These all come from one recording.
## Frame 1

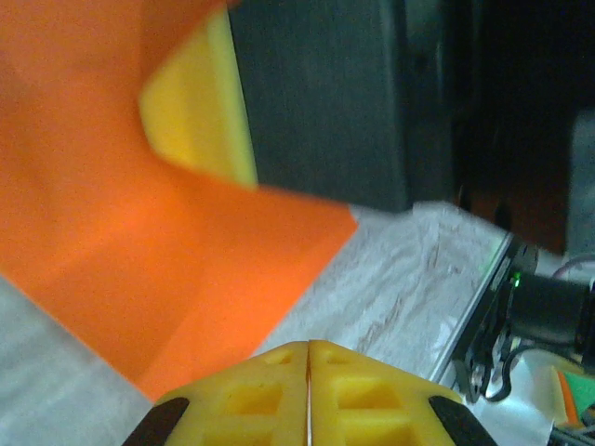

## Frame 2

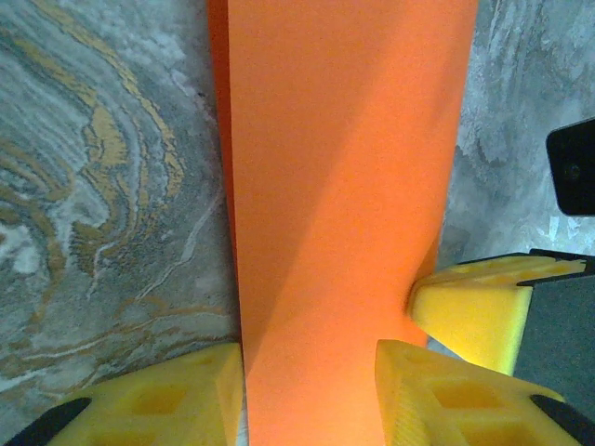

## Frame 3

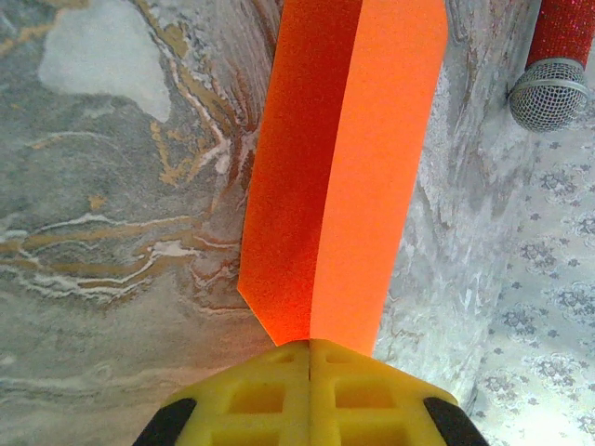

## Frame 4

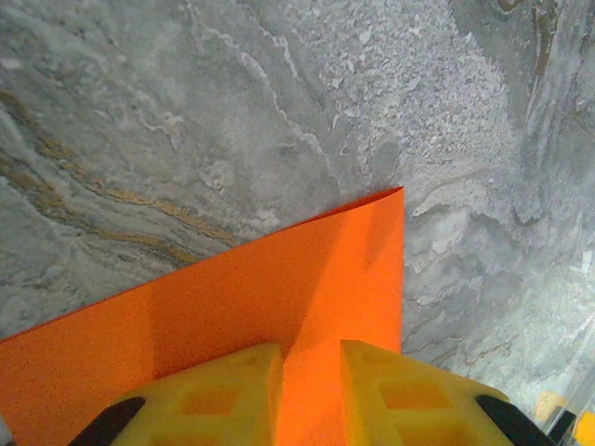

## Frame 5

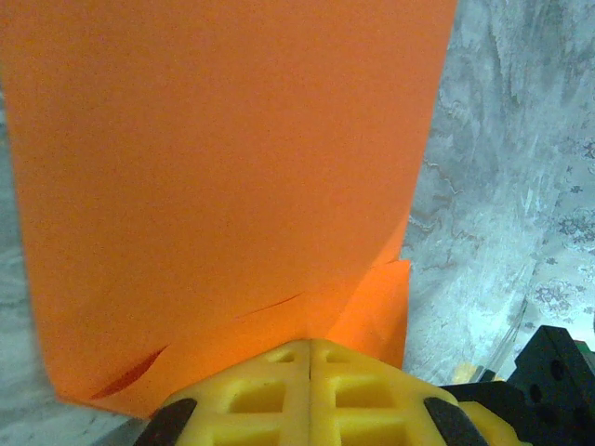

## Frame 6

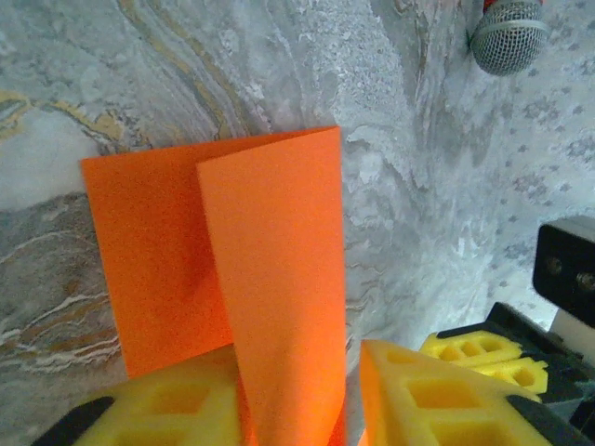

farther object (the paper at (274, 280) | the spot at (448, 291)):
The spot at (448, 291)
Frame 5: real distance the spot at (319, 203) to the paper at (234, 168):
3 cm
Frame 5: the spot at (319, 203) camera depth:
8 cm
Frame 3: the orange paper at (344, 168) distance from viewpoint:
11 cm
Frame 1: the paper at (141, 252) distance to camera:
10 cm
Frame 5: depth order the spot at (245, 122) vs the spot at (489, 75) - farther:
The spot at (489, 75)
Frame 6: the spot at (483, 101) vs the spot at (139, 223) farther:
The spot at (483, 101)
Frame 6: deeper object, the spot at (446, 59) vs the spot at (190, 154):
The spot at (446, 59)
